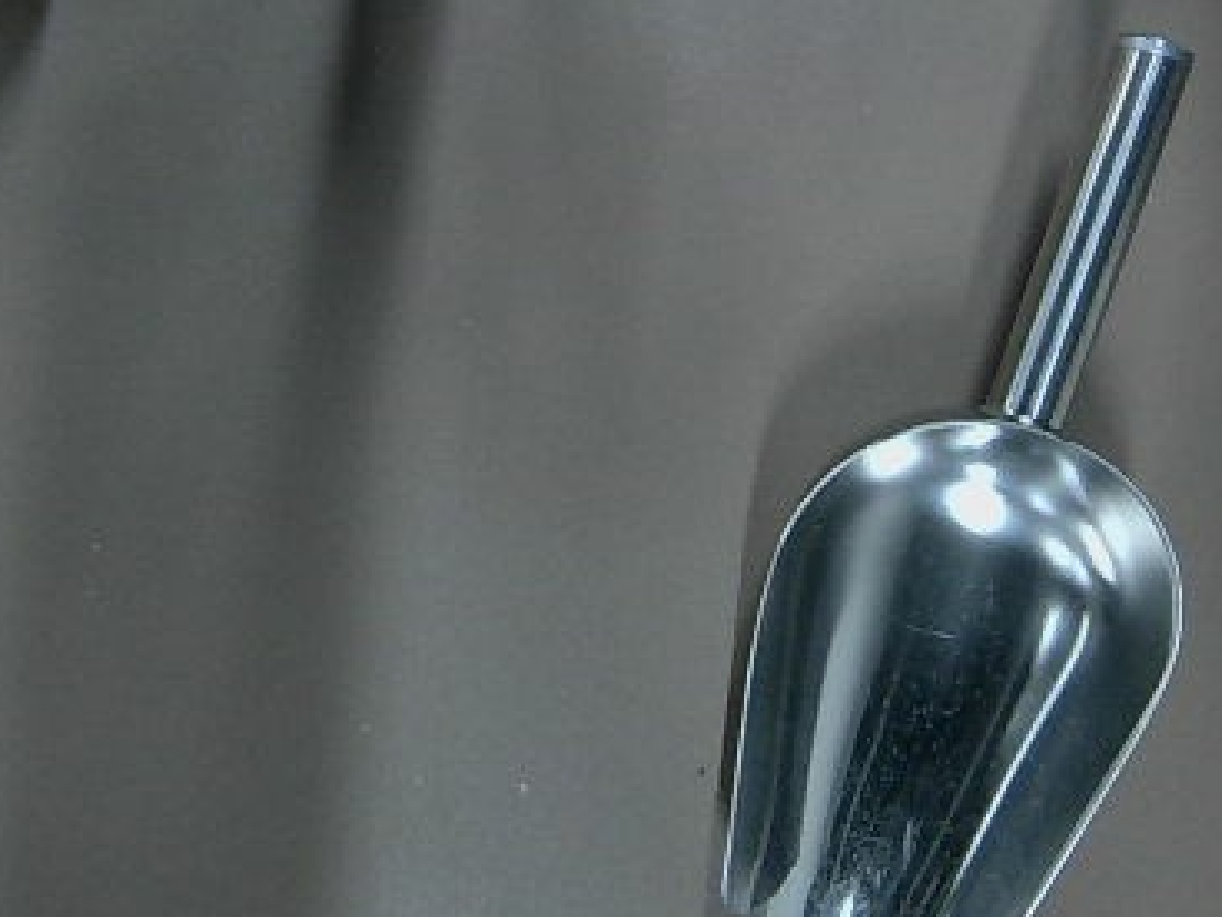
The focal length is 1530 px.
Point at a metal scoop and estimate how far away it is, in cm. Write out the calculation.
Position in the image: (971, 606)
Edges: (877, 442), (1180, 593)
Size in the image = sqrt((1180 - 877)^2 + (593 - 442)^2) = 339 px
Actual size ≈ 7.9 cm
Depth = focal length * actual size / size in the image = 1530 * 7.9 / 339 = 35.7 cm
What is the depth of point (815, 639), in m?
0.371
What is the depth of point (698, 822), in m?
0.393
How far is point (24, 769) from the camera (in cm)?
38.8
